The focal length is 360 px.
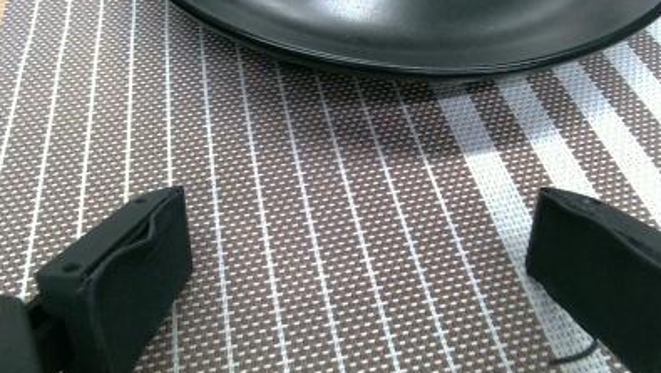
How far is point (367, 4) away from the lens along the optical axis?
14.0 centimetres

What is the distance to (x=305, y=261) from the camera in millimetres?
98

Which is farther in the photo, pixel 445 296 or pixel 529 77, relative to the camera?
pixel 529 77

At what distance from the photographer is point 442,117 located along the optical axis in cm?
11.9

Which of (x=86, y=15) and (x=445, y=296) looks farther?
(x=86, y=15)

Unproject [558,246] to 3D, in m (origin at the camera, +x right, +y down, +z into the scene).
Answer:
(0.049, 0.013, 0.078)

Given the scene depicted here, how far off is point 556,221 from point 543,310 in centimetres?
2.9

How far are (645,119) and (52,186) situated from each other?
0.620ft

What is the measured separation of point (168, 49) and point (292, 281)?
98 millimetres

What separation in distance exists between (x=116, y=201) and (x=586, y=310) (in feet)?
0.393

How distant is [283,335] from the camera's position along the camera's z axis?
8.9 cm

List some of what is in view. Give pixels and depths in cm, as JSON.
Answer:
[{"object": "plate", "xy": [424, 22], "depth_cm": 13.3}, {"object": "mat", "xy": [323, 216], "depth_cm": 10.3}]

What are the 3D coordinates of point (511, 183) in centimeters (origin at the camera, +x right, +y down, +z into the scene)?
(5.4, -0.1, 10.9)

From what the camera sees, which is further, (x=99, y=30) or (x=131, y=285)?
(x=99, y=30)

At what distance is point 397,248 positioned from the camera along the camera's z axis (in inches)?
3.92

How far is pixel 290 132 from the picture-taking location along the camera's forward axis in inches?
4.58

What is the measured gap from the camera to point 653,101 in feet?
0.405

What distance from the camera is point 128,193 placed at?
10.6 centimetres
